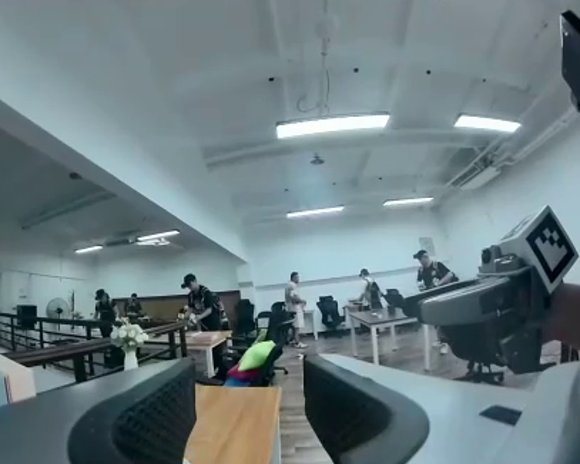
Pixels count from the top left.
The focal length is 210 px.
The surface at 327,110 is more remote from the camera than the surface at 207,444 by 8.3 feet.
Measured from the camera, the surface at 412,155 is 13.9 feet away.
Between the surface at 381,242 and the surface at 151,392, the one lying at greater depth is the surface at 381,242.
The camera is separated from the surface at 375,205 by 19.8 feet.
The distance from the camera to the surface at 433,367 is 7.7 feet.
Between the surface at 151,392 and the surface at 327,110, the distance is 11.5 feet.
